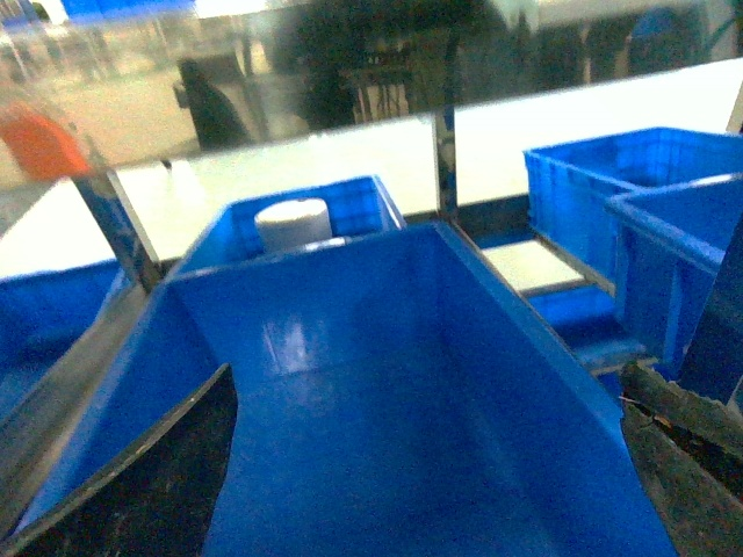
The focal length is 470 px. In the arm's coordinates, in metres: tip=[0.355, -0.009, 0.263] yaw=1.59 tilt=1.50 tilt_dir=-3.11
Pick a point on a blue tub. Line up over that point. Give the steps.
Blue tub: pixel (416, 418)
Spot straight below the gripper: below the image
Error right in the image ≈ -0.023 m
Error up in the image ≈ 0.283 m
Image right, in the arm's axes = (cos(yaw), sin(yaw)) = (cos(1.59), sin(1.59)) = (-0.019, 1.000)
Image up, in the arm's axes = (-sin(yaw), cos(yaw)) = (-1.000, -0.019)
Move = error right × image right + error up × image up = -0.023 × (-0.019, 1.000) + 0.283 × (-1.000, -0.019) = (-0.283, -0.028) m
Goal = tip + move = (0.355, -0.009) + (-0.283, -0.028) = (0.072, -0.037) m
Length of the move = √((-0.283)² + (-0.028)²) = 0.284 m
Already lined up (within 0.02 m)? 0.284 ≥ 0.02, so no
